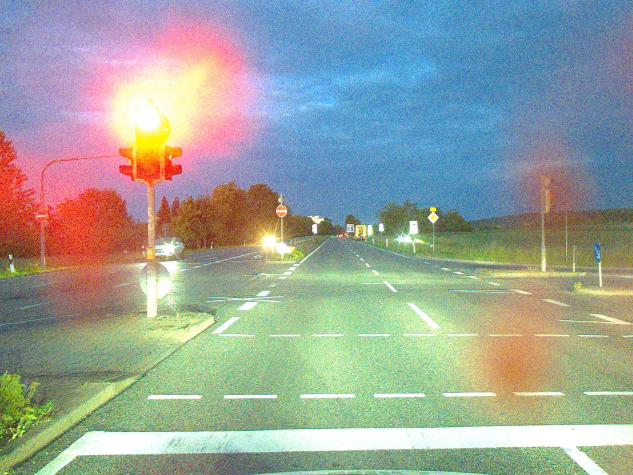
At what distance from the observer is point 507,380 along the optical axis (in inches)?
263

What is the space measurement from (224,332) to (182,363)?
234 centimetres

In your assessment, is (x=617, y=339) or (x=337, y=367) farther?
(x=617, y=339)

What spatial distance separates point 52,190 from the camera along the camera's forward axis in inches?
1396

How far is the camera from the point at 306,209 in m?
35.1

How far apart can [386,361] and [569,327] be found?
4413mm

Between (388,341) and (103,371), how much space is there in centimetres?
401

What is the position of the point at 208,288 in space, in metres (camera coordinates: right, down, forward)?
(-3.16, 1.42, 18.90)

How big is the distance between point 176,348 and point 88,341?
1.41 meters

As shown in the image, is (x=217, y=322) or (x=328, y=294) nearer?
(x=217, y=322)

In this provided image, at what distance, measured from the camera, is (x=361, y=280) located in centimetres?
2149

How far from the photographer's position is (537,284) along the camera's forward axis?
810 inches

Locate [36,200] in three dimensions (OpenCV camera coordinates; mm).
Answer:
(-17645, -2254, 41079)

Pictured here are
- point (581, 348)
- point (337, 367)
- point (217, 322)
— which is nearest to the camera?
point (337, 367)

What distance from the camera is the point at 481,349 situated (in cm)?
862

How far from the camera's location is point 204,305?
14.1 meters

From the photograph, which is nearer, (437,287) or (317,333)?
(317,333)

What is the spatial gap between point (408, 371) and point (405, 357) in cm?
86

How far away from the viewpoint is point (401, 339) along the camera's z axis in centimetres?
941

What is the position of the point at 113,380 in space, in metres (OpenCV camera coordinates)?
(-2.01, 1.35, 6.44)

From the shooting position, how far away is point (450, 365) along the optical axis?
7483 mm

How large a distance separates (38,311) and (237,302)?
13.9ft

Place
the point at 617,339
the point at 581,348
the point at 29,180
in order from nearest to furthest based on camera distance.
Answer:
the point at 581,348, the point at 617,339, the point at 29,180
